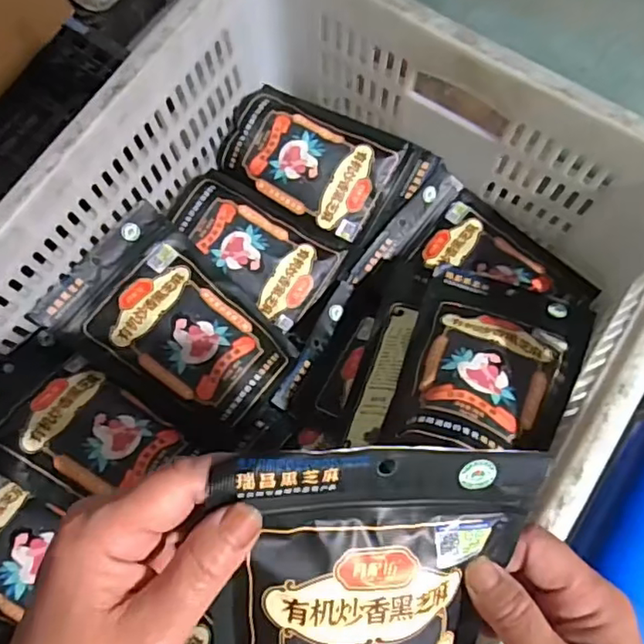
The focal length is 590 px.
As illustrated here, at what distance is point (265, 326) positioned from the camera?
52.9 centimetres

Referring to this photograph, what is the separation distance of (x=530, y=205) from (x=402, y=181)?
122mm

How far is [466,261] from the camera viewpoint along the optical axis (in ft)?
1.810

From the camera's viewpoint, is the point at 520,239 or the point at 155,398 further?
the point at 520,239

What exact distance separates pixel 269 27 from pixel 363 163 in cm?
15.0

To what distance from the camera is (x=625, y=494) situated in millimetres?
342

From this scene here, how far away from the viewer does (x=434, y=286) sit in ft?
1.700

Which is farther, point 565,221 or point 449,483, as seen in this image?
point 565,221

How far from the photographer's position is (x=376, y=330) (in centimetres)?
52.1

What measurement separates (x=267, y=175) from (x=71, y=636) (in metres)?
0.461

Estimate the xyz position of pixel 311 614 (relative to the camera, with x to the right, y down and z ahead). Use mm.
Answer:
(-4, 115, 234)

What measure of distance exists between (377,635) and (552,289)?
37.8 cm

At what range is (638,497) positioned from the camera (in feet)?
1.111

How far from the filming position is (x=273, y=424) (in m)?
0.529

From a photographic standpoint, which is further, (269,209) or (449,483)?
(269,209)

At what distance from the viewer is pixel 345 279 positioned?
576 millimetres

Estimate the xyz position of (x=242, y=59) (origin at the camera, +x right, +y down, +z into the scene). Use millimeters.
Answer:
(-74, -244, 554)

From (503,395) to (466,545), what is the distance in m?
0.184

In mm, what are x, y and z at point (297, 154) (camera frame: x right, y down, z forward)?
(-24, -162, 576)

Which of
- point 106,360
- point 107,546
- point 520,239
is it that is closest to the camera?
point 107,546

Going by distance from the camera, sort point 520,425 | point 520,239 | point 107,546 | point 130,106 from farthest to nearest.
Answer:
point 520,239 > point 130,106 > point 520,425 > point 107,546

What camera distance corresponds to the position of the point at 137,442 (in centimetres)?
46.9

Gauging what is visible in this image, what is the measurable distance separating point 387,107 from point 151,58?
0.218m
